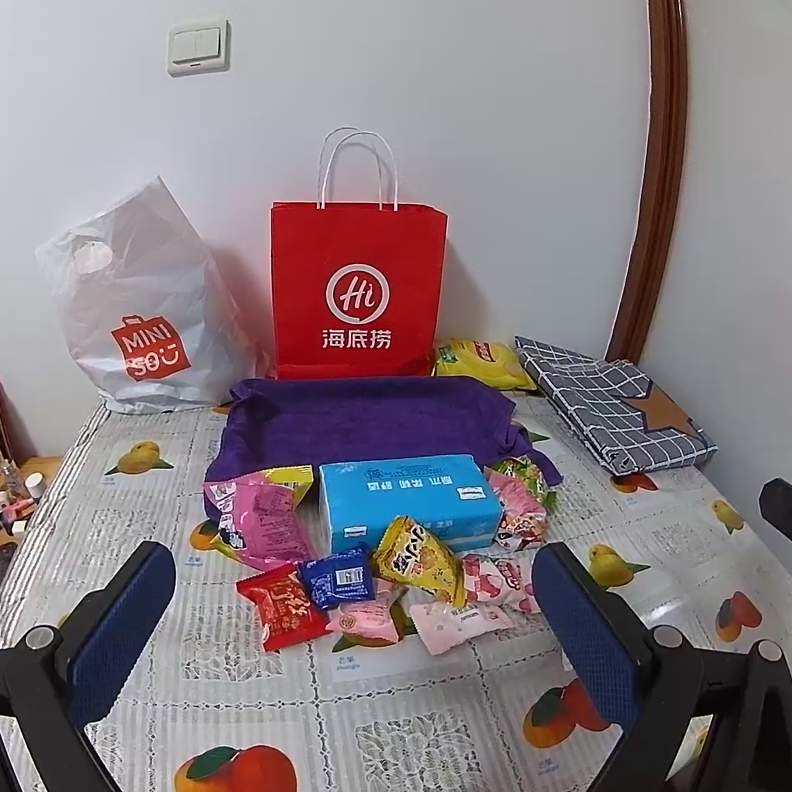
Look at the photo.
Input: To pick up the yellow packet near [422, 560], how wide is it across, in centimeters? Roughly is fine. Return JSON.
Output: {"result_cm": 4}
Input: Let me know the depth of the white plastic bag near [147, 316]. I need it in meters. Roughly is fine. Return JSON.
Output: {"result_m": 0.47}
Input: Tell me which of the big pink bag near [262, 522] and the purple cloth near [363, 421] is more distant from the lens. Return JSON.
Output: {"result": "purple cloth"}
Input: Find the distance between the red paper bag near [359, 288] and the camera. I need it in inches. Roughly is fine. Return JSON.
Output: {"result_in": 22}
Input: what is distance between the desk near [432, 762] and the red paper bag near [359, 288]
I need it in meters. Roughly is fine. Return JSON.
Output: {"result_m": 0.53}
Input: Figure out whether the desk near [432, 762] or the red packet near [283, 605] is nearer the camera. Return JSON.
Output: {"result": "desk"}
